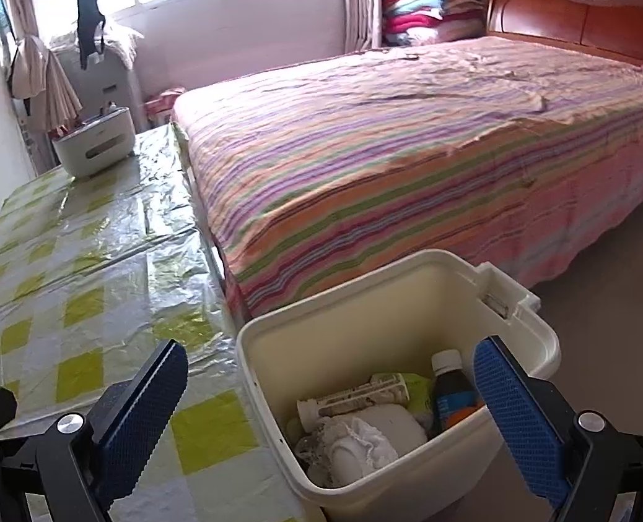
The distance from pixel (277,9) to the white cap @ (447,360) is 2928 millimeters.
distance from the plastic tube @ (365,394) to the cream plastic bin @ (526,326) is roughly 155 millimeters
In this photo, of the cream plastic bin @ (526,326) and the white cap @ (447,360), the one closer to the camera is the cream plastic bin.
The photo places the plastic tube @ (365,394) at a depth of 335 millimeters.
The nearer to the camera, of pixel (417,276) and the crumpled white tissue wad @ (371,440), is the crumpled white tissue wad @ (371,440).
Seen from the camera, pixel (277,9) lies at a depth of 2436 millimeters.
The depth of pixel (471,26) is 2139 millimeters.
